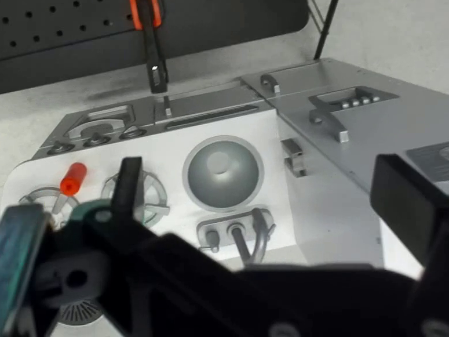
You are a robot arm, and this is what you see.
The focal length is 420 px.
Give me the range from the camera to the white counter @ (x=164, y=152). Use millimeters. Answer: The estimated depth of the white counter @ (x=164, y=152) from the camera is 840 millimeters.
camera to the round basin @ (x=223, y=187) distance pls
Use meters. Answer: From the viewpoint of this photo, the round basin @ (x=223, y=187) is 0.874 meters away.
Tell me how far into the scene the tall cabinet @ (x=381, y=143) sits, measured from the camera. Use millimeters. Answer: The tall cabinet @ (x=381, y=143) is at a depth of 564 millimeters.
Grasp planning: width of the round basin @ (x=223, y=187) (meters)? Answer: The round basin @ (x=223, y=187) has a width of 0.158 meters.
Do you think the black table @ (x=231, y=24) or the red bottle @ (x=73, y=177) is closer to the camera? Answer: Comparing the black table @ (x=231, y=24) and the red bottle @ (x=73, y=177), the smaller distance from the camera belongs to the black table.
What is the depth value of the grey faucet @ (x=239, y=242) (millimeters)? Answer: The grey faucet @ (x=239, y=242) appears at a camera distance of 849 millimeters.
